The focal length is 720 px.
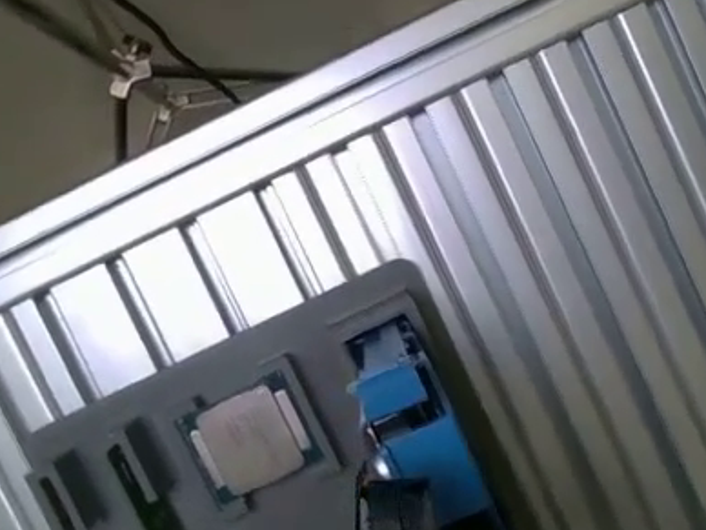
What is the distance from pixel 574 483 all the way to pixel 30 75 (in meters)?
1.123

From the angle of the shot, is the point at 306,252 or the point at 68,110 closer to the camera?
the point at 306,252

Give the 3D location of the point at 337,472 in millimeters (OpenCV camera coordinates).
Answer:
(-7, 97, 334)

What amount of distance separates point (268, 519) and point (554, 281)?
0.583 feet

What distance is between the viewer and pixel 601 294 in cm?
35.0

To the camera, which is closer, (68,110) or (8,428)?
(8,428)

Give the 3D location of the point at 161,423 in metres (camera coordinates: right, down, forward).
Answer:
(-0.091, 0.075, 0.337)

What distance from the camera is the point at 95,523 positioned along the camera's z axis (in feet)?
1.097

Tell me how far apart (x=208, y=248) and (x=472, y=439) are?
0.516 ft

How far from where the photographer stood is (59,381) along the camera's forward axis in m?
0.348

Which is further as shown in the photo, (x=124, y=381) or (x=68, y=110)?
(x=68, y=110)

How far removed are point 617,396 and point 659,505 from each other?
0.188 ft

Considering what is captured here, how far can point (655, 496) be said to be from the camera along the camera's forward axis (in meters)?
0.347

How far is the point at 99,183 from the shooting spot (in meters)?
0.350

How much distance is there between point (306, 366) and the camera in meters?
0.337

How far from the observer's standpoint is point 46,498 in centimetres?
31.8

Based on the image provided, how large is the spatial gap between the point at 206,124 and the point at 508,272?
0.162 m

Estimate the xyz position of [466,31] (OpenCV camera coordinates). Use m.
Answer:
(0.055, -0.112, 0.353)

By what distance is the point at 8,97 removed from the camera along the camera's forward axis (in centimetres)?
117.3

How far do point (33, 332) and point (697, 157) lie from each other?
1.092 ft

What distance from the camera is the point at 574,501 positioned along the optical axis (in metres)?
0.346
